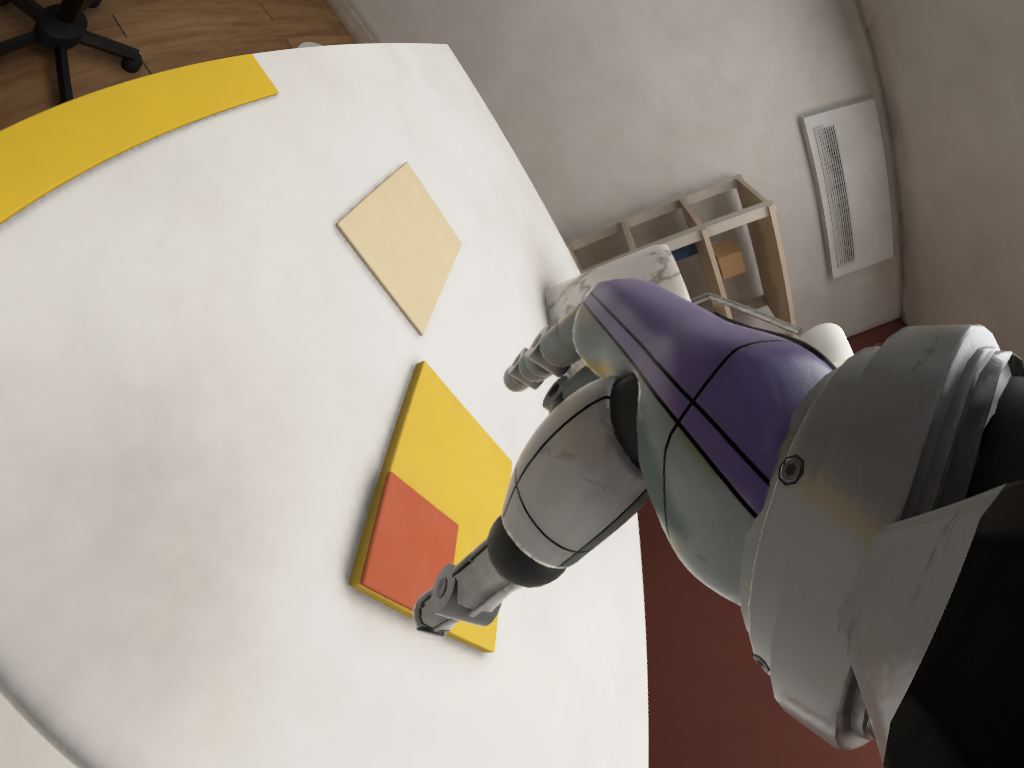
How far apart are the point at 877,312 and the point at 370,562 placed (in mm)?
4188

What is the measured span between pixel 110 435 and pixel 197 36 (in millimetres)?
1750

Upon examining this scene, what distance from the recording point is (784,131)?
2185 millimetres

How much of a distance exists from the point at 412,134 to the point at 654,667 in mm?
2857

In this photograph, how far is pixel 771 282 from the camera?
100.22 inches

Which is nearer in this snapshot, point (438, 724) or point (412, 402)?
point (438, 724)

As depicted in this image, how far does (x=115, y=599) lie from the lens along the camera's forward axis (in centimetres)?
13.1

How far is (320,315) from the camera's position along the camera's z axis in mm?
323

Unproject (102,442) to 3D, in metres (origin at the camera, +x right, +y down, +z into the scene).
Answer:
(-0.193, 0.028, 0.151)

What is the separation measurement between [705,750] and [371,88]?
297.5 cm

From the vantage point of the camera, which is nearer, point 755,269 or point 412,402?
point 412,402

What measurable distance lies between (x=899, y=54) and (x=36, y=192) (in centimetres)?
336.1

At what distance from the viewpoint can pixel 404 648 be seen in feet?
0.925

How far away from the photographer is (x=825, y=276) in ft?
9.188

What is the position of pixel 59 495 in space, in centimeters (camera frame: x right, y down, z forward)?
(-19.8, 4.9, 12.3)

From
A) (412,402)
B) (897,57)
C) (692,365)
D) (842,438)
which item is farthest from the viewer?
(897,57)

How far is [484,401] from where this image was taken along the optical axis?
526 mm

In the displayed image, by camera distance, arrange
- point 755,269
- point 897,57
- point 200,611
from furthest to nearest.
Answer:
point 755,269 > point 897,57 > point 200,611

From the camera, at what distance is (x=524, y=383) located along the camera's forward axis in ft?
0.677

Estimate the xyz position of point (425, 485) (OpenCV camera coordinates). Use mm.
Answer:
(-70, 82, 356)

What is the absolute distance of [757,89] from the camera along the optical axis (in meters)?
2.048

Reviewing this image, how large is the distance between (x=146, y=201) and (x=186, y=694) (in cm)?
27.4

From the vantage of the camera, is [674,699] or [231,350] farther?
[674,699]
